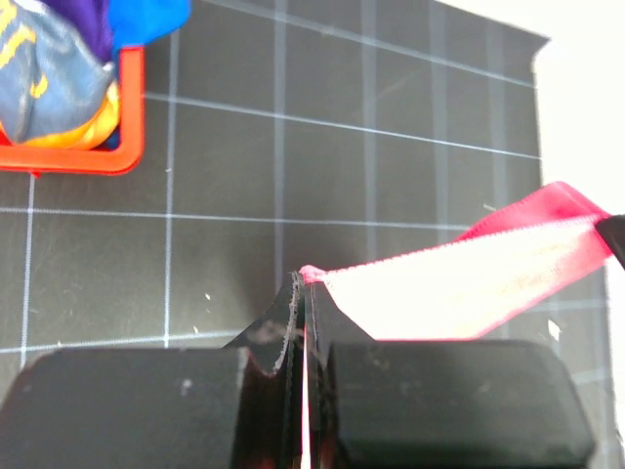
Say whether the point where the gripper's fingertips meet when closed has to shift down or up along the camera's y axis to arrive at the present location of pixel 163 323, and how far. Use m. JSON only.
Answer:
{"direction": "down", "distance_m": 0.059}

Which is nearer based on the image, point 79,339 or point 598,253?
point 598,253

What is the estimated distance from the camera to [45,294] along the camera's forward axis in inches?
11.93

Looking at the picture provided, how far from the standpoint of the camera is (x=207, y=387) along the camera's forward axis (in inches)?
1.27

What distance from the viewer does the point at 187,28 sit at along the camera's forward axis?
364mm

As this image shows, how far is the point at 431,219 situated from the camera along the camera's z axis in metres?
0.470

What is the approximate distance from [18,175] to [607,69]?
0.832 meters

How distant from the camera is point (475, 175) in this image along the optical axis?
50.6 cm

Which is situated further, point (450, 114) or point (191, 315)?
point (450, 114)

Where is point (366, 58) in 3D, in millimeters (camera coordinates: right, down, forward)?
(62, -209, 447)

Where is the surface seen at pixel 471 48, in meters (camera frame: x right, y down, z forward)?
(0.216, -0.257, 0.519)

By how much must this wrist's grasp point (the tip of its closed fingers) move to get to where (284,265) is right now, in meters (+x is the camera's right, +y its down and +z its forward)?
(-0.026, 0.011, 0.239)

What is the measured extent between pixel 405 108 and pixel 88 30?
33.7 cm

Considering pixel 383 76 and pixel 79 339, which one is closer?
pixel 79 339

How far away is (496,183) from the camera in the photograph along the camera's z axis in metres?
0.521

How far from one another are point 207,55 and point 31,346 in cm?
29.6

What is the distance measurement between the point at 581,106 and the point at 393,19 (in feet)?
0.893

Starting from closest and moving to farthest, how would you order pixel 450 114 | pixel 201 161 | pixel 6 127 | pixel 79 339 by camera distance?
pixel 6 127, pixel 79 339, pixel 201 161, pixel 450 114

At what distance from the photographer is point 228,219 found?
0.368 m

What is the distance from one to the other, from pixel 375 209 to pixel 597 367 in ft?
1.511

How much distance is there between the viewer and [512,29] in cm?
55.7

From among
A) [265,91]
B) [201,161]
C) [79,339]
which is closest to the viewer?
[79,339]

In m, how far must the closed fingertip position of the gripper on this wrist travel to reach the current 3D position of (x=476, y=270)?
0.104

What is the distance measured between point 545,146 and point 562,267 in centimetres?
41.4

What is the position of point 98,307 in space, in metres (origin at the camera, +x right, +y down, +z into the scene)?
(-0.180, 0.059, 0.318)

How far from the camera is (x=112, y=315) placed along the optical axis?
0.322 m

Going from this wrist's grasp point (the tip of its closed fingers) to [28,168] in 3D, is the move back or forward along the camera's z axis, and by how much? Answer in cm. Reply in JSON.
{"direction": "forward", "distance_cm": 8.6}
